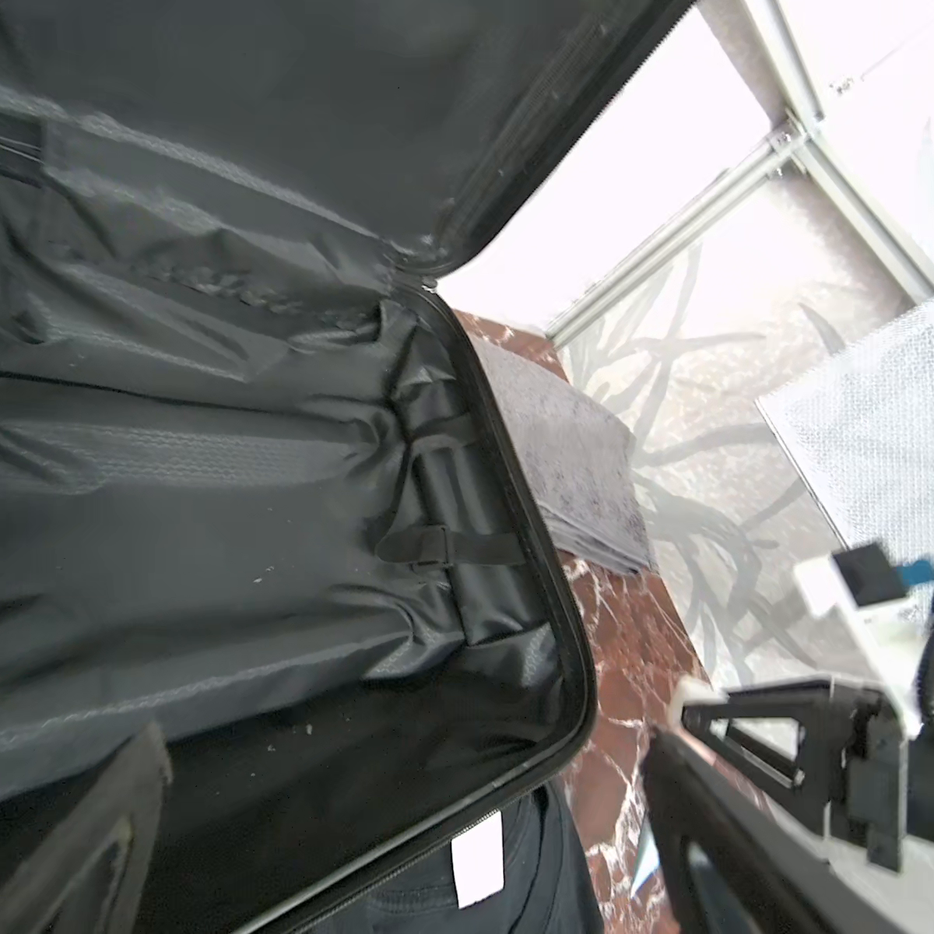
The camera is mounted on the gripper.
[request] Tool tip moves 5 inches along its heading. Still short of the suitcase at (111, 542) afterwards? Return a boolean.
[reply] True
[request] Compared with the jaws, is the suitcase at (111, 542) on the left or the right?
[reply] Left
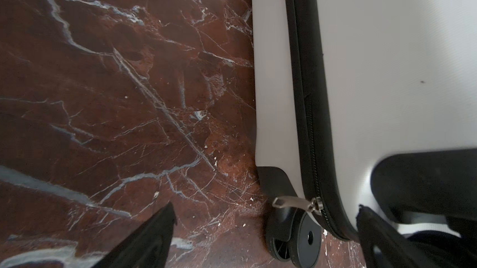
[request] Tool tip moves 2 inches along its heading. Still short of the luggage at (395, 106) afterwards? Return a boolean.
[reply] False
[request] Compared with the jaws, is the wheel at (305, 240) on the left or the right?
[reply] Right
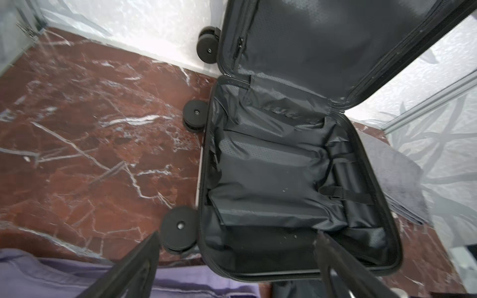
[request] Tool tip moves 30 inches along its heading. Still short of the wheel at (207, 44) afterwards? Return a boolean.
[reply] False
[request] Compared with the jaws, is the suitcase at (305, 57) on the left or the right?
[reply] Right
